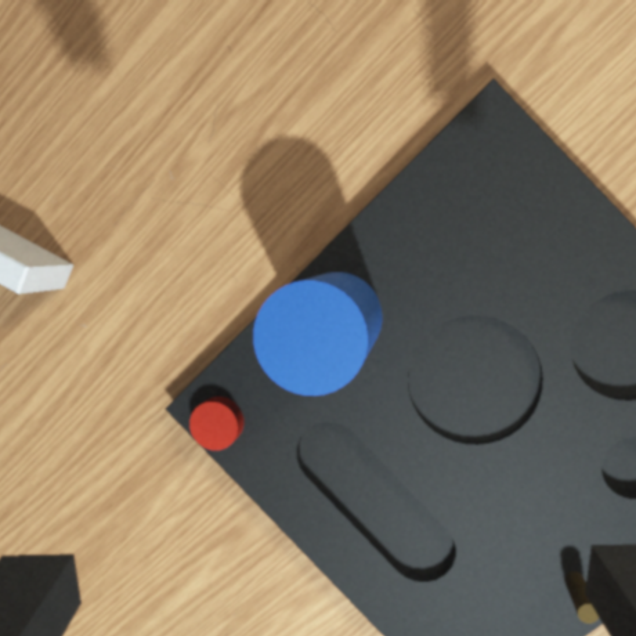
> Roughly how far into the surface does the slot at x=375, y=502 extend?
0.6 cm
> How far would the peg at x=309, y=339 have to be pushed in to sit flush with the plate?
5.8 cm
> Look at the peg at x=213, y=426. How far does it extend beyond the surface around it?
0.9 cm
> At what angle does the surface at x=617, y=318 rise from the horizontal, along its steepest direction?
0 deg
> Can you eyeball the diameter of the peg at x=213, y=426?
2.1 cm
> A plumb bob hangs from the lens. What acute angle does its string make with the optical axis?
13 deg
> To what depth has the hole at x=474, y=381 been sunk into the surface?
0.4 cm
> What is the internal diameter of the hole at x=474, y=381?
5.4 cm
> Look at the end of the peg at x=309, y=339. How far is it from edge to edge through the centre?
3.7 cm
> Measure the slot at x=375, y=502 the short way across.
2.9 cm
